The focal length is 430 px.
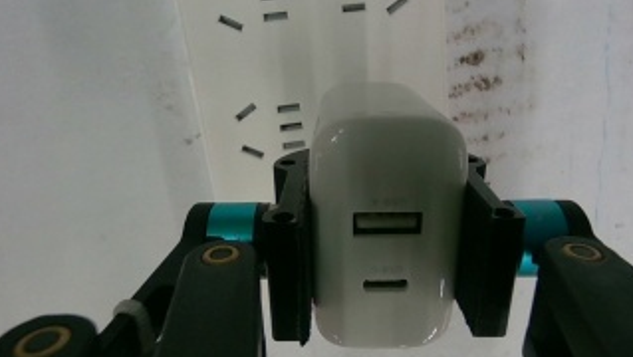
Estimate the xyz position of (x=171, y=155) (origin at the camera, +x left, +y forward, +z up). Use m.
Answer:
(0.058, 0.177, 0.009)

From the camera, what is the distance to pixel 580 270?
0.067 m

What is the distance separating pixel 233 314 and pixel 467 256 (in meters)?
0.052

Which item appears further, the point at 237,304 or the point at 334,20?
the point at 334,20

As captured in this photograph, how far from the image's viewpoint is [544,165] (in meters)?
0.191

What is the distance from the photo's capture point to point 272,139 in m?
0.149

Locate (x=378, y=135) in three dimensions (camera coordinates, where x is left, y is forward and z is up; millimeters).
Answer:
(-12, 83, 8)

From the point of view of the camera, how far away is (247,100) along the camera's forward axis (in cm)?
14.5

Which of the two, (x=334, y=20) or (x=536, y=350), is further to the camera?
(x=334, y=20)

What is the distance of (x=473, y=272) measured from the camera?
86 mm

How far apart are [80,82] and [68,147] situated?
0.026 meters

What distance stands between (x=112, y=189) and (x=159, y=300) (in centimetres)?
11.8

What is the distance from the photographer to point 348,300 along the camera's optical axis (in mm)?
93

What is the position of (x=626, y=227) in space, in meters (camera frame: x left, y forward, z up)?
(-0.151, 0.203, -0.024)

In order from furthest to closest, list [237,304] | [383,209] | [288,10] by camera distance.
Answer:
[288,10]
[383,209]
[237,304]

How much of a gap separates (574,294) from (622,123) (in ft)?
0.546

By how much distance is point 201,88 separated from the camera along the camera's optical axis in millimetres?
143

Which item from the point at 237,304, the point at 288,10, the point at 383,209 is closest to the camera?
the point at 237,304

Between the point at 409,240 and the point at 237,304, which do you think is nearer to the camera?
the point at 237,304

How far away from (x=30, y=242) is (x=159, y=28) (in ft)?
0.342

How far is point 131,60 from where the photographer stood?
16.6 cm

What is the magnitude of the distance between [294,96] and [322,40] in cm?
2.0

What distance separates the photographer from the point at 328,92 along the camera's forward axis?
14.2 cm
